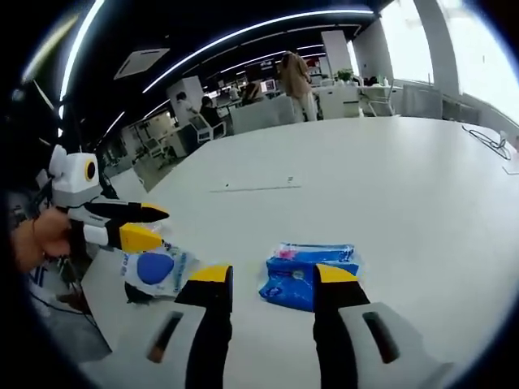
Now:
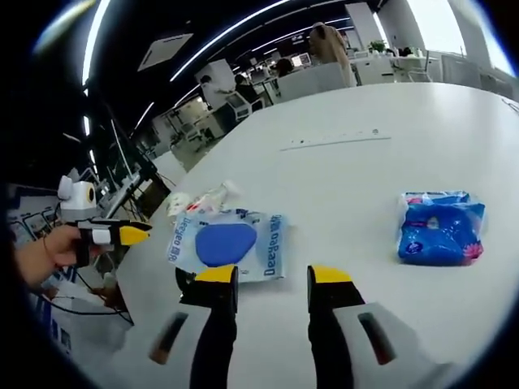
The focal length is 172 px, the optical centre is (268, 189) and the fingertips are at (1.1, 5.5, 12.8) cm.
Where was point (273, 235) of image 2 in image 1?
[181, 266]
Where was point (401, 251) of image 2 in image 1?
[262, 292]
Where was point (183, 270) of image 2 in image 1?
[130, 284]
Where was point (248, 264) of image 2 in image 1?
[166, 283]
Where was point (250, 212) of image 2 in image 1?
[172, 246]
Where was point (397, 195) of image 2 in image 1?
[278, 245]
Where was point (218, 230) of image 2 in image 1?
[151, 257]
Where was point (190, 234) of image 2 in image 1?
[133, 258]
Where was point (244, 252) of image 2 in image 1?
[164, 275]
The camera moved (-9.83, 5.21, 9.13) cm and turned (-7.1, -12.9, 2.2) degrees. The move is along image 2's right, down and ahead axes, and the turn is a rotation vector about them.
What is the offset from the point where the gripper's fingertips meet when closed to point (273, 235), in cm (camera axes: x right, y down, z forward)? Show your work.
Match in image 1: (181, 266)
Lens distortion: too large to triangulate
Estimated depth ≈ 21.8 cm
Right of the camera ≈ 0.6 cm
Down from the camera ≈ 6.0 cm
From the fingertips = (right, down, depth) − fingertips = (0.6, 6.0, 21.8) − (1.1, 5.5, 12.8) = (-0.5, 0.5, 9.0) cm
Is that point where the fingertips would close? no
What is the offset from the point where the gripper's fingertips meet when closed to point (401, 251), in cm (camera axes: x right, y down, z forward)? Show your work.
Match in image 1: (262, 292)
Lens distortion: too large to triangulate
Estimated depth ≈ 13.6 cm
Right of the camera ≈ 14.5 cm
Down from the camera ≈ 6.7 cm
From the fingertips = (right, down, depth) − fingertips = (14.5, 6.7, 13.6) − (1.1, 5.5, 12.8) = (13.4, 1.2, 0.8) cm
Is that point where the fingertips would close? no
